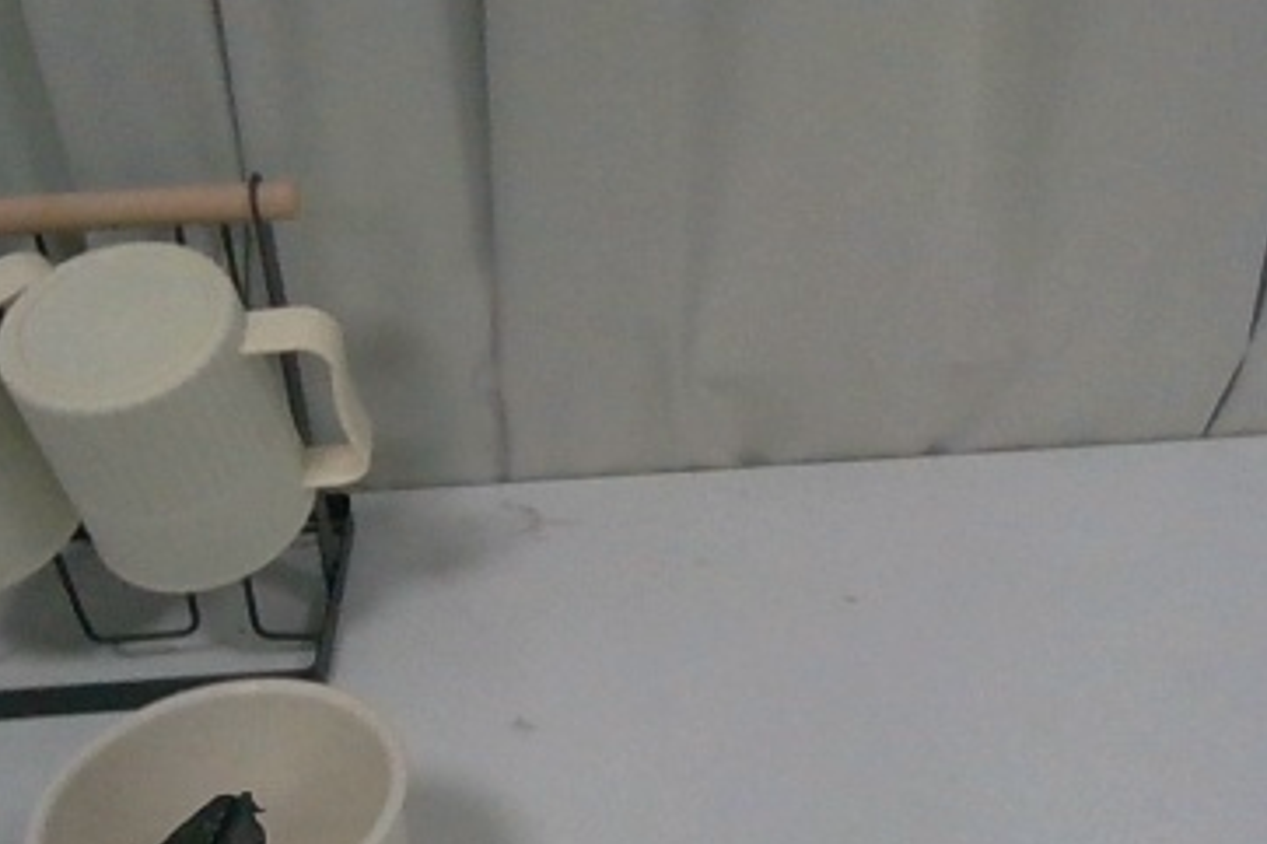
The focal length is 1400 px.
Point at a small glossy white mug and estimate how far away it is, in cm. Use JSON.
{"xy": [134, 358], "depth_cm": 42.3}
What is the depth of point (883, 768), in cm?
48.4
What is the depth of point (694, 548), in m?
0.606
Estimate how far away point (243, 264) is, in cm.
51.6
